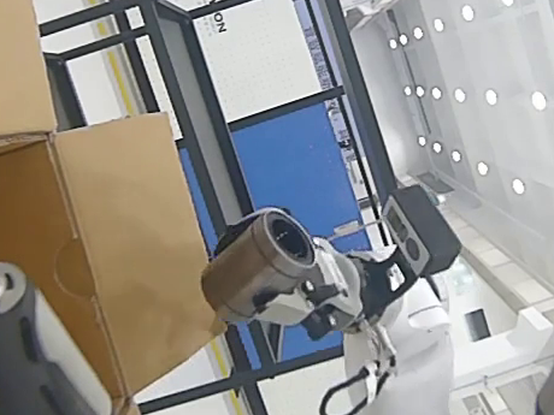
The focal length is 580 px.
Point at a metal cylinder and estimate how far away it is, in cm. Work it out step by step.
Pixel: (270, 258)
Edge pixels: (207, 301), (303, 229)
Span in the image = √((303 − 207)² + (301 − 229)²) = 120 px
Physical span ≈ 8.8 cm
Depth = focal length × physical span / span in the image = 580 × 8.8 / 120 = 42.5 cm
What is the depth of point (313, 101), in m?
3.245
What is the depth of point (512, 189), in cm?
715.4
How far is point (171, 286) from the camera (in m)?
0.533
